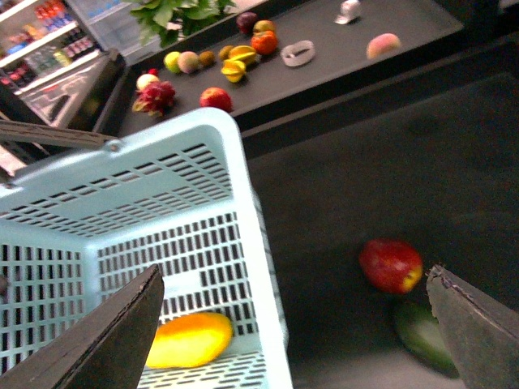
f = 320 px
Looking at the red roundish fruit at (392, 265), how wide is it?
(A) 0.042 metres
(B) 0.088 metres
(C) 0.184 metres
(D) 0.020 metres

B

